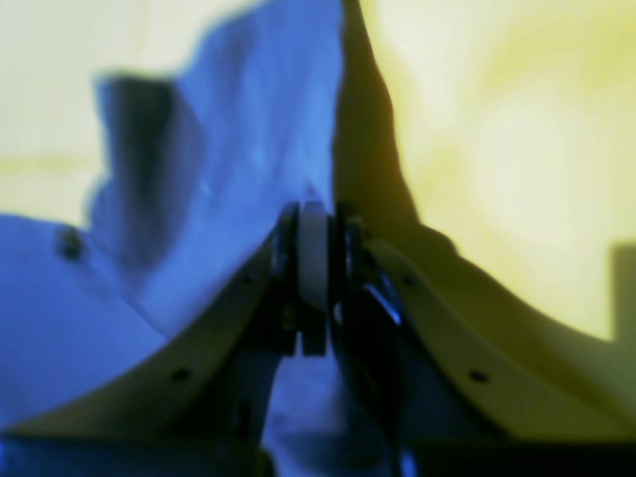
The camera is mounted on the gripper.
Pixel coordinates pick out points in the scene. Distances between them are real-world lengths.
- spatial distance the spot at x=525, y=395 to the spot at x=184, y=392: 4.9 cm
- the spot at x=194, y=381 distance from viewpoint: 5.5 cm
- the spot at x=194, y=381 ↔ the spot at x=132, y=393 distance: 0.8 cm
